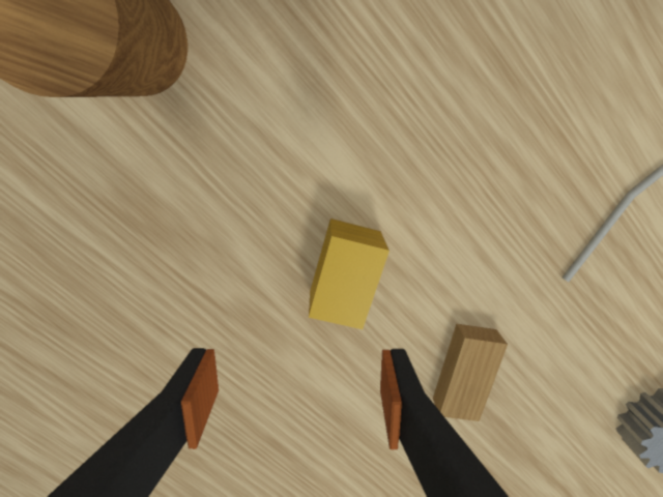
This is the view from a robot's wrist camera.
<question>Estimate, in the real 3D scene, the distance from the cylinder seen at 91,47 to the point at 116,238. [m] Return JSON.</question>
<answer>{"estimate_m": 0.115}</answer>
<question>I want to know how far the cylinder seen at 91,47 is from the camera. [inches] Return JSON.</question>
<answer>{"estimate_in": 4.9}</answer>
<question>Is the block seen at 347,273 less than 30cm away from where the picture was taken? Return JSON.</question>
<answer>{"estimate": true}</answer>
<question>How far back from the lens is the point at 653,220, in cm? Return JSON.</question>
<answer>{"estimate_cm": 22.1}</answer>
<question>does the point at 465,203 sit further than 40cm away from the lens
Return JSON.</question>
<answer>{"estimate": false}</answer>
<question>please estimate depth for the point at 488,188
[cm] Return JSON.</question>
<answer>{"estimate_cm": 21.3}</answer>
